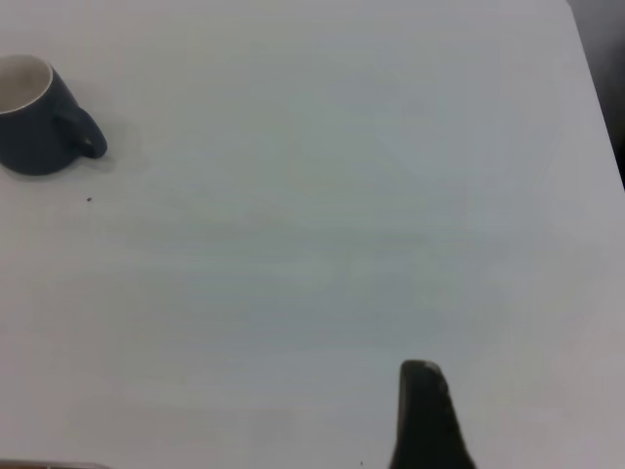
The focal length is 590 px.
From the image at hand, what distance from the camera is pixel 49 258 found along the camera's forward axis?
1.774ft

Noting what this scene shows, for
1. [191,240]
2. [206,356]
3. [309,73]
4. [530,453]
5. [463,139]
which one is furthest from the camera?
[309,73]

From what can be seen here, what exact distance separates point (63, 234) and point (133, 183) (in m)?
0.08

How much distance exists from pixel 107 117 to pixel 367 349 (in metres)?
0.37

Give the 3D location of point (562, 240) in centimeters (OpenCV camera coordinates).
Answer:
(23.0, 0.1, 54.0)

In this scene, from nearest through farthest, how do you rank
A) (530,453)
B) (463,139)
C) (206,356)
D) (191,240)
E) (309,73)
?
1. (530,453)
2. (206,356)
3. (191,240)
4. (463,139)
5. (309,73)

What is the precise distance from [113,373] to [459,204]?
1.120ft

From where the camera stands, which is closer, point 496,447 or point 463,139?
point 496,447

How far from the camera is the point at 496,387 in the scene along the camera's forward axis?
1.545 feet

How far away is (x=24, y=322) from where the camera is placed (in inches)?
19.99

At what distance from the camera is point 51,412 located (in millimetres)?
467

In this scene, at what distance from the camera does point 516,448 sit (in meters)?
0.45

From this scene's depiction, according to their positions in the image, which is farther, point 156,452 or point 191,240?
point 191,240

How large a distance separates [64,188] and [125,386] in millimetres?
218

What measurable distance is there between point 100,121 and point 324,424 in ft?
1.28

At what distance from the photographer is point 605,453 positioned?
1.454 feet

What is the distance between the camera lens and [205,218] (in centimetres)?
56.0

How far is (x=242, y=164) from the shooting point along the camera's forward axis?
0.59 m

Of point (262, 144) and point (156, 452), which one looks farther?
point (262, 144)

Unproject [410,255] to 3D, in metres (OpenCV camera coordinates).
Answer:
(0.093, 0.014, 0.535)

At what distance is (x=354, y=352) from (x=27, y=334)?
27.3 centimetres

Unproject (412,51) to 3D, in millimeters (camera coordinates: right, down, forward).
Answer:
(119, -213, 674)

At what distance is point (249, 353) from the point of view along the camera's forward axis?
0.49 meters
